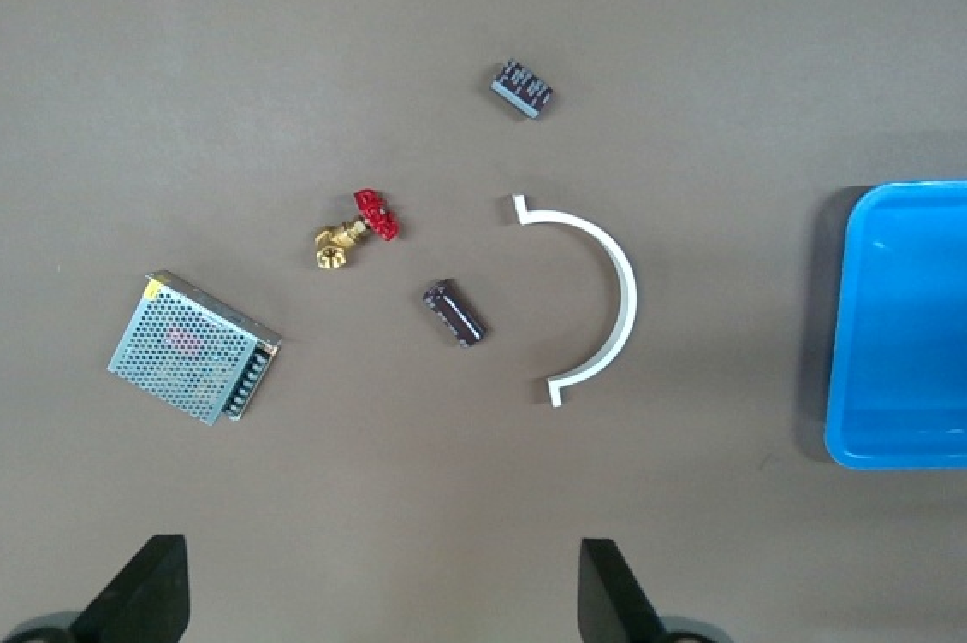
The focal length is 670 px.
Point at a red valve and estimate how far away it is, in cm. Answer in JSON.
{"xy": [379, 218], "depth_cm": 56.4}
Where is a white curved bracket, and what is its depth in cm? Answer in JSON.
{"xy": [627, 308], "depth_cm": 59.9}
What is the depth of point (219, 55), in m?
0.579
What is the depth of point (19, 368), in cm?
64.6
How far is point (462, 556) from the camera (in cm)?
67.9
